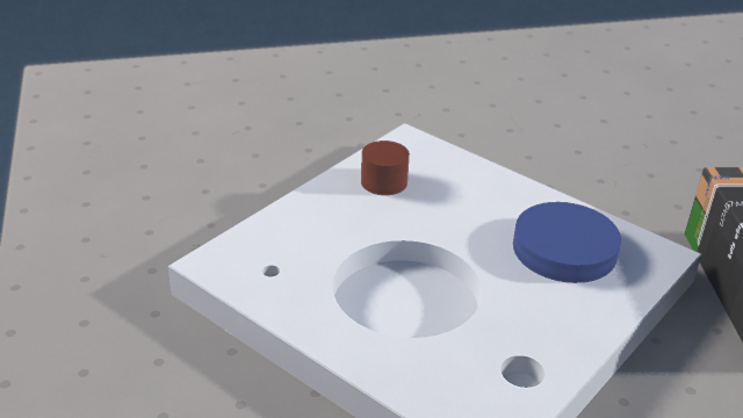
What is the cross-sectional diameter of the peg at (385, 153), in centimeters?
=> 2.0 centimetres.
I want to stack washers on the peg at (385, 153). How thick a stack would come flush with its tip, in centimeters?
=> 1.5 centimetres.
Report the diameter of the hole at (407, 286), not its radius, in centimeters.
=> 5.4 centimetres.
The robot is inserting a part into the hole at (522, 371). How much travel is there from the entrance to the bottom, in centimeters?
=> 0.8 centimetres.
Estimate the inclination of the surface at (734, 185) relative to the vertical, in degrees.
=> 90°.
